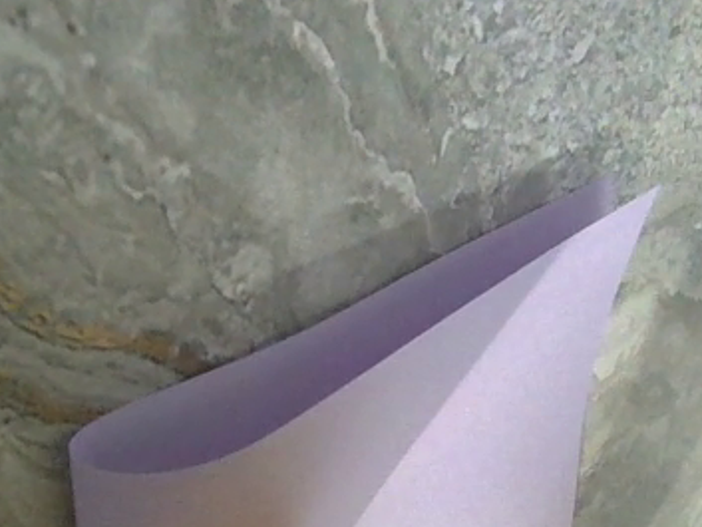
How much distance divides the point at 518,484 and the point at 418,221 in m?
0.059

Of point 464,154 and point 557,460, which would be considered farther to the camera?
point 557,460

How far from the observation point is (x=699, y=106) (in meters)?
0.149

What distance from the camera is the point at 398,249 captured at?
92mm

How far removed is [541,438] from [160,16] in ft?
0.324

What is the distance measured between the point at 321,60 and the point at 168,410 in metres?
0.036

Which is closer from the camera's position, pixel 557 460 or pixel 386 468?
pixel 386 468

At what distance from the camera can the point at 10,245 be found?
56 mm

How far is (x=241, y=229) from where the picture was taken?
0.073 metres

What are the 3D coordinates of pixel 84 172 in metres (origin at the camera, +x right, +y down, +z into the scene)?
(-0.021, -0.007, 0.059)

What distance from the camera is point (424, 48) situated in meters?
0.087

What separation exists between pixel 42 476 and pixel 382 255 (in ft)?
0.146

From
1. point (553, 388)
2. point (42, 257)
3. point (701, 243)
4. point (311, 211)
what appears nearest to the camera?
point (42, 257)

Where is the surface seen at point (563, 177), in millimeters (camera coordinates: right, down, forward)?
(30, -12, 117)

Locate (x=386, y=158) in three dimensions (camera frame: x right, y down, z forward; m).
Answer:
(0.004, -0.011, 0.087)

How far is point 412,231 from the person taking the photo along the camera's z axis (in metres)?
0.093

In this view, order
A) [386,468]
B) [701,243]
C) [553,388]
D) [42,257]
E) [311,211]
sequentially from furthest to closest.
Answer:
1. [701,243]
2. [553,388]
3. [386,468]
4. [311,211]
5. [42,257]

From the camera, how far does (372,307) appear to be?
90 millimetres

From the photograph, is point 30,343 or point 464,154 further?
point 464,154

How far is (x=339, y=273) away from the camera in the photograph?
3.33 inches

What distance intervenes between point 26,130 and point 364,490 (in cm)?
6.3

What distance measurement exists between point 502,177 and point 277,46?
4.3cm

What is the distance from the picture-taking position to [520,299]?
11.5cm
